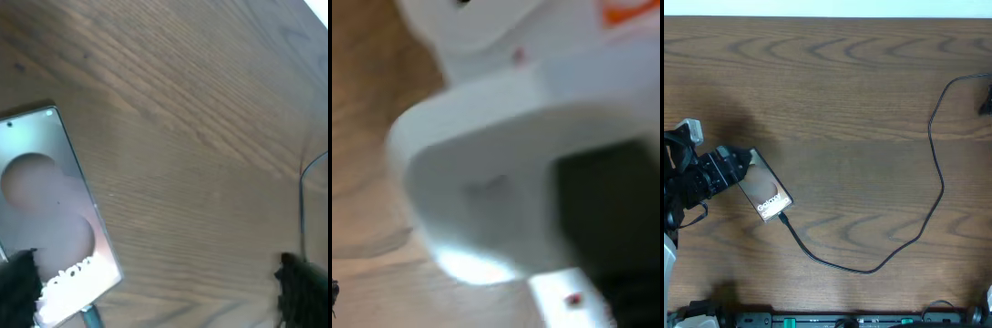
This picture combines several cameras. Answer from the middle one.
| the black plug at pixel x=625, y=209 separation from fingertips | 5.8 cm |
